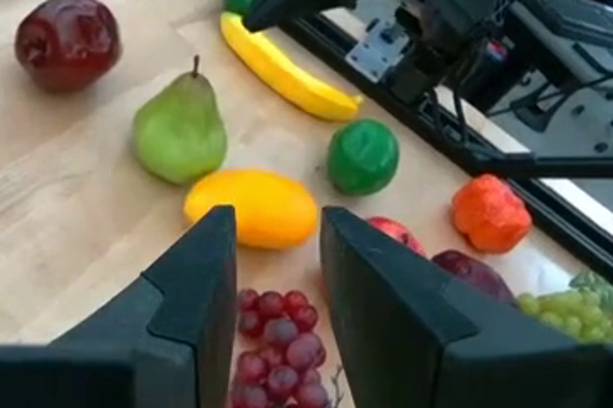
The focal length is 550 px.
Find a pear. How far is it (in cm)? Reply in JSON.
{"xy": [181, 141], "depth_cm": 41.6}
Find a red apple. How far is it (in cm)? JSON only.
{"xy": [68, 46], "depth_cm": 41.2}
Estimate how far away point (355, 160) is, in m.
0.500
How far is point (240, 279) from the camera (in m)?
0.409
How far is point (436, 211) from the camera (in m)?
0.584
